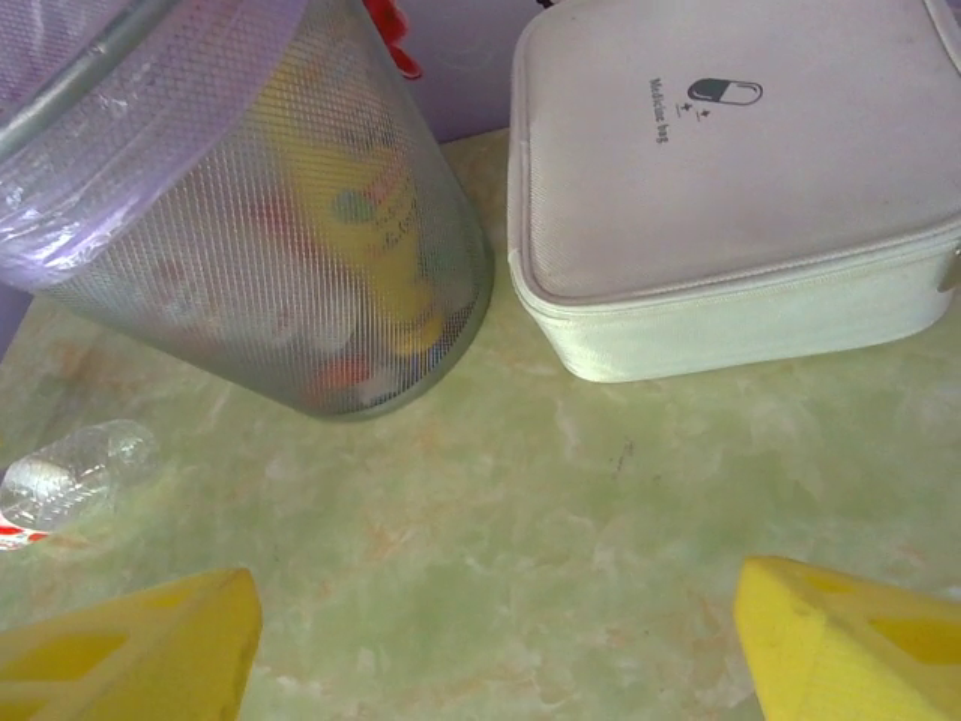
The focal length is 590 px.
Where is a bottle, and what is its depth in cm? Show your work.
Location: (71, 479)
Opposite edges: (56, 442), (86, 514)
Apparent size = √((86 − 56)² + (514 − 442)²) = 78 px
Real size ≈ 6.8 cm
Distance from the camera = focal length × real size / apparent size = 590 × 6.8 / 78 = 51.4 cm
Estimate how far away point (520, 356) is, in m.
0.40
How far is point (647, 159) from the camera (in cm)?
31.7
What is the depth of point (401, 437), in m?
0.41
